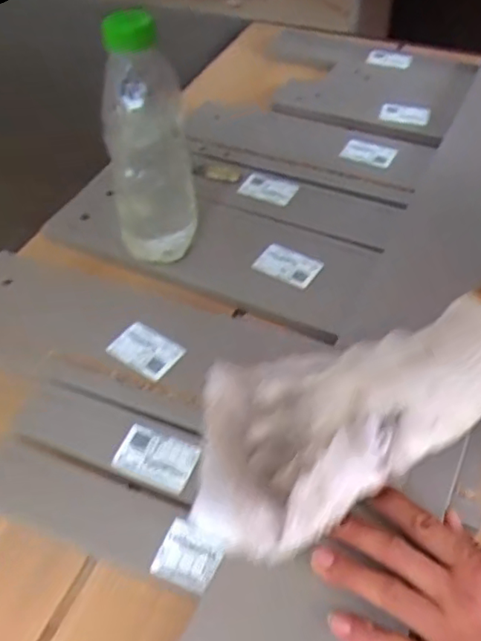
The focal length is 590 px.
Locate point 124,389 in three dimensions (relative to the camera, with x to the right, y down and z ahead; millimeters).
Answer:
(-97, 58, 488)

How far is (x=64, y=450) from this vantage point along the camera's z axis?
0.453 meters

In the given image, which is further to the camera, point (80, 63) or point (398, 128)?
point (398, 128)

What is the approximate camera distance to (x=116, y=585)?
1.306 ft

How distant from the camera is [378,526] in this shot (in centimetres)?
37.1

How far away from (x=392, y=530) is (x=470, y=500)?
8.7 centimetres

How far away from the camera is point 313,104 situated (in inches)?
32.14

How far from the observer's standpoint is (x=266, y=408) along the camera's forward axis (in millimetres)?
437

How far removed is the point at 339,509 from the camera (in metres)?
0.357

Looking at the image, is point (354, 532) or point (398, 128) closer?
point (354, 532)

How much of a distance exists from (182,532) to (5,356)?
0.781 ft

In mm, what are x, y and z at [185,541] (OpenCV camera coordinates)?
(-38, 152, 401)

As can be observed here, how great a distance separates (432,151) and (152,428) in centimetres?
46.8

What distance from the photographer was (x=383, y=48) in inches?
36.09

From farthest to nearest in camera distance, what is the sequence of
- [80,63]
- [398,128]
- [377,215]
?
[398,128] → [377,215] → [80,63]

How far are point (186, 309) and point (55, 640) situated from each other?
28.7 centimetres

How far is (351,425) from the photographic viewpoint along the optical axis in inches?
14.26

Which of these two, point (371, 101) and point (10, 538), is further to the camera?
point (371, 101)

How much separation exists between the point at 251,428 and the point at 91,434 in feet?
0.430

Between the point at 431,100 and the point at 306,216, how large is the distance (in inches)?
11.80

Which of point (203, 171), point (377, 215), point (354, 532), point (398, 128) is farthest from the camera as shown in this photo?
point (398, 128)

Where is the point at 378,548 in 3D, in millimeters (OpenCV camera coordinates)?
(86, 141, 362)

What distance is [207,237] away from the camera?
0.603 m
